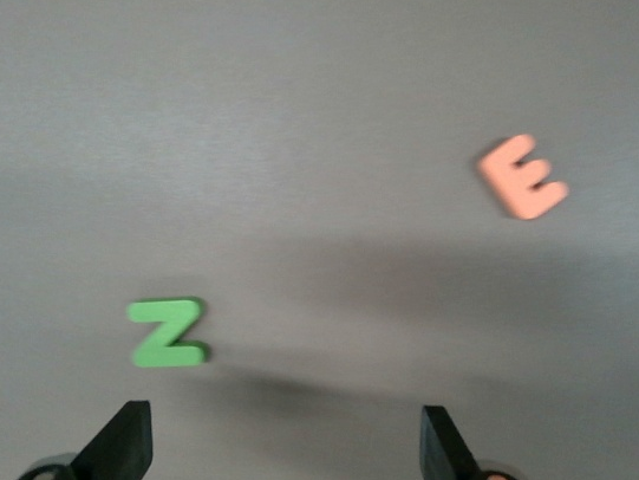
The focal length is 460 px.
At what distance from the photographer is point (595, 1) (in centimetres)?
18.8

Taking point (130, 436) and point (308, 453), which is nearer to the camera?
point (130, 436)

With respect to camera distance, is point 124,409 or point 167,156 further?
point 167,156

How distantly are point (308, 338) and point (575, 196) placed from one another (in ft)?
0.422

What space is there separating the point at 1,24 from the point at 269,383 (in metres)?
0.198

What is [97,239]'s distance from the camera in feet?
0.673

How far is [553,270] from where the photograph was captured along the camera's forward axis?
195mm

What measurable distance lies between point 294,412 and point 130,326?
84 mm

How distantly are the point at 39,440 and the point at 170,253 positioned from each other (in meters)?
0.112

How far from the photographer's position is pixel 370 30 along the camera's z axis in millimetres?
193

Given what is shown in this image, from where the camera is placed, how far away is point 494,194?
0.194m

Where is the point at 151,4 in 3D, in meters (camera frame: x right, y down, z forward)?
(-0.072, -0.101, 0.198)

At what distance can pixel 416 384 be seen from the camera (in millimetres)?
201

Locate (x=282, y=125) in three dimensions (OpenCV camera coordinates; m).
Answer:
(-0.016, -0.049, 0.198)

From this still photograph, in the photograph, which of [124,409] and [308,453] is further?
[308,453]

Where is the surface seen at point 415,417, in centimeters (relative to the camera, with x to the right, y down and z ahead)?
(4.3, 7.9, 20.2)

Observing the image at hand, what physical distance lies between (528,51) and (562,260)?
0.088 m

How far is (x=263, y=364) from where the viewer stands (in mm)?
204

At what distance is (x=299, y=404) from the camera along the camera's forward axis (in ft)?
0.670

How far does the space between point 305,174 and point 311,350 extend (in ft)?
0.254

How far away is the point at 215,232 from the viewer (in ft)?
0.663
